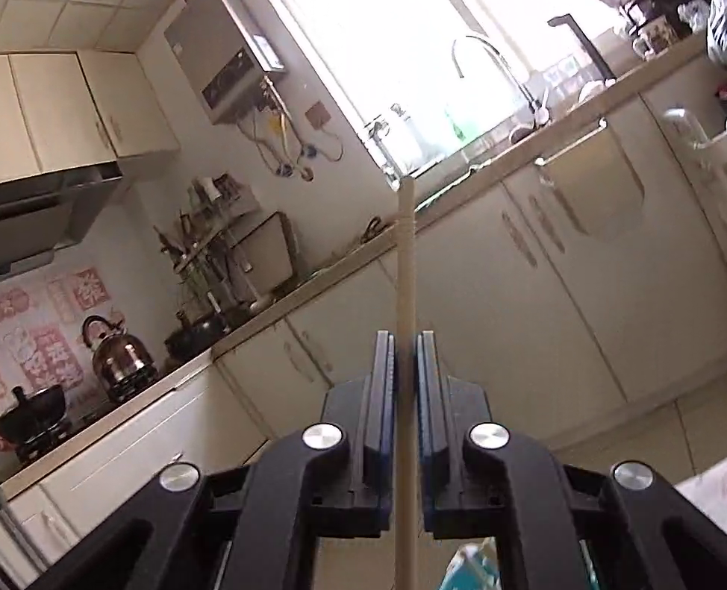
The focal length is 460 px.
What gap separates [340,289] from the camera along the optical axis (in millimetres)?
1223

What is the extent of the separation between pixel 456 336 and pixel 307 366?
474mm

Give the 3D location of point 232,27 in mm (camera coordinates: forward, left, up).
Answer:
(1486, 525, 992)

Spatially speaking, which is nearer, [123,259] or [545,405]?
[545,405]

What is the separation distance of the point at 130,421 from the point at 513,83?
60.87 inches

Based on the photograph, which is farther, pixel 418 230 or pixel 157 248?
pixel 157 248

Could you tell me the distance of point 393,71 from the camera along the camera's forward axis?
5.067 ft

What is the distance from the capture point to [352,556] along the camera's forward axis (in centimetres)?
128.2

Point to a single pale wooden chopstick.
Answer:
[404,259]

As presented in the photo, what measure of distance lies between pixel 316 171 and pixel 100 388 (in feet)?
4.112

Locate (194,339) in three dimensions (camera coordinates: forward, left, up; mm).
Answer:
(1624, 626, -174)

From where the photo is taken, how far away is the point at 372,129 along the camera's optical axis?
1.618m

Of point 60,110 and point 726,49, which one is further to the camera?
point 60,110

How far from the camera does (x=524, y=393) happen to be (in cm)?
111.4

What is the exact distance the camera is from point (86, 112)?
1.588 meters

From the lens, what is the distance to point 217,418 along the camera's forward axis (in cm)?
143.4

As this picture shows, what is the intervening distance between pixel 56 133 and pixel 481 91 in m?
1.636

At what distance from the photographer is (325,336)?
4.264ft
